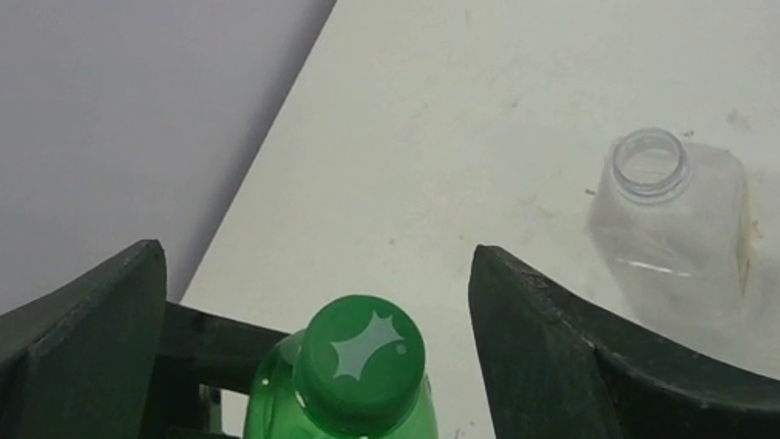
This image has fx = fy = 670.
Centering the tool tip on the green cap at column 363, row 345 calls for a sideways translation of 1 centimetre to the right.
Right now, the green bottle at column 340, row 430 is 4 centimetres from the gripper tips.
